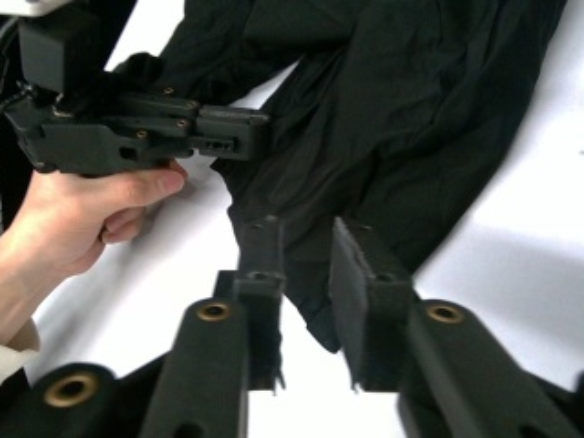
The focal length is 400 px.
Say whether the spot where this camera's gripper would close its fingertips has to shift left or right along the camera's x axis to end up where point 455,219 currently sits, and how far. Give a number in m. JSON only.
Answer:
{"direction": "right", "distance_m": 0.057}

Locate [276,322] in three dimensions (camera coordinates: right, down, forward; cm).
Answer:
(-0.3, 2.0, 7.6)

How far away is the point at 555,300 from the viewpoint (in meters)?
0.118

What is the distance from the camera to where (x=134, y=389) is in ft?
0.203

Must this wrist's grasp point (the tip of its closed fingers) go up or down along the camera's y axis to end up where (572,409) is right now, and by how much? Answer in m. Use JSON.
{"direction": "down", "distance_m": 0.022}

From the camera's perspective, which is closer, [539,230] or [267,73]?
[539,230]

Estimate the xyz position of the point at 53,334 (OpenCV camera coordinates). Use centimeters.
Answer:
(-21.8, 10.6, 34.7)

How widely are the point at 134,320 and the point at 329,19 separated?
0.227m

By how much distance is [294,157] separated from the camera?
211 millimetres

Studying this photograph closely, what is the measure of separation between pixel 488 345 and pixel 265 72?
0.762 ft

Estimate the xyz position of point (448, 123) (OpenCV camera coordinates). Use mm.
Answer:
(59, -37, 155)

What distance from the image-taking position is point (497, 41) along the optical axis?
5.96 inches

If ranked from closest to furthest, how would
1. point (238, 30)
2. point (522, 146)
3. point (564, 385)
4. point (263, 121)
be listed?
point (564, 385)
point (522, 146)
point (263, 121)
point (238, 30)

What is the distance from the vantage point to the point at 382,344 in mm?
77

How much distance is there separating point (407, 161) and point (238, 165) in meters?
0.112

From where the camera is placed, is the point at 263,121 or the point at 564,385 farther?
the point at 263,121

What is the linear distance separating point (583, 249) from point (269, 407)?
12.8 centimetres

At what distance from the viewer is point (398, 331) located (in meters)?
0.076

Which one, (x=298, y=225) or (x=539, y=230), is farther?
(x=298, y=225)

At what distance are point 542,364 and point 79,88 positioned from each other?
0.241m

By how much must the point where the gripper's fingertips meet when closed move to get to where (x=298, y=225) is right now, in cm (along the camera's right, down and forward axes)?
(0.1, -0.3, 7.7)

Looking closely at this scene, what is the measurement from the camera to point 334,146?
194 millimetres

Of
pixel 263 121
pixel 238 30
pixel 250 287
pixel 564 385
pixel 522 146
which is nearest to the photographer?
pixel 250 287

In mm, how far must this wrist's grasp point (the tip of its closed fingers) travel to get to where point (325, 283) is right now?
65

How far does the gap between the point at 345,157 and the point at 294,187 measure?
3.2cm

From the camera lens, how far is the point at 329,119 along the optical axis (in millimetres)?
202

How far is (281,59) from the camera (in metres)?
0.252
